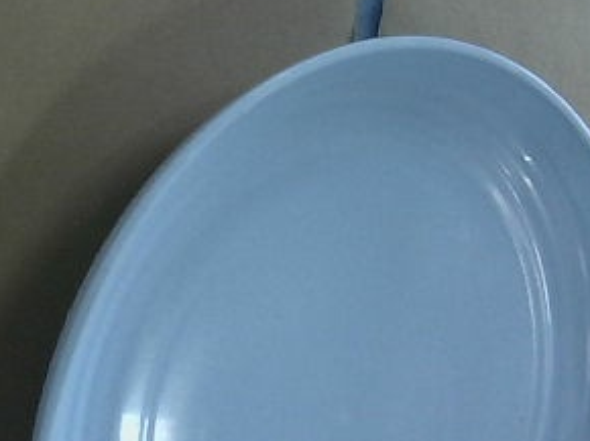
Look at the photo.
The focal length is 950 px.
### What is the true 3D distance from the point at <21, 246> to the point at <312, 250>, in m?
0.079 meters

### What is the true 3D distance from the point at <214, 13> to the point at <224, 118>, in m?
0.039 meters

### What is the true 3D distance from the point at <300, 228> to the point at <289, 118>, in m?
0.032 meters

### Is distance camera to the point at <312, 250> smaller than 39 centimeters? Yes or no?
yes

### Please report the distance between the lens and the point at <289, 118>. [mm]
224 millimeters

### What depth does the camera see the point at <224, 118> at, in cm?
19.7 centimeters

